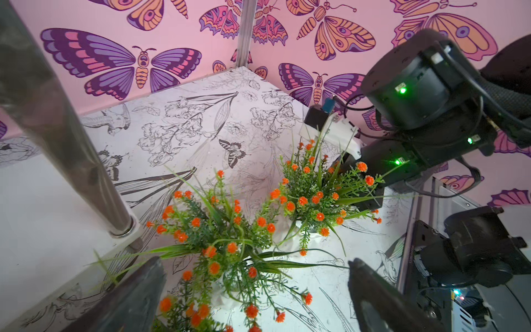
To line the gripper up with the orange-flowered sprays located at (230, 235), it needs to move 0.026 meters to the left.
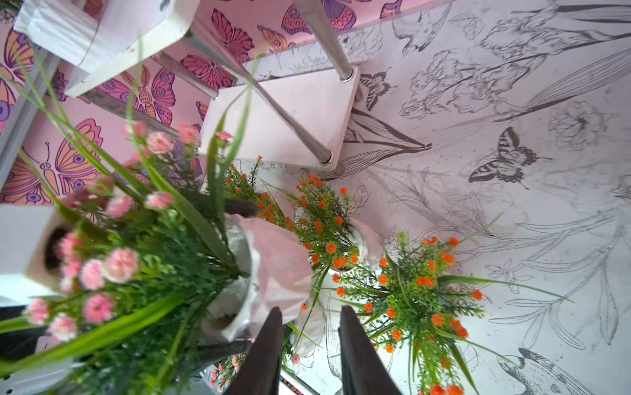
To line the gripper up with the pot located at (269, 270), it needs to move 0.029 meters to the left.
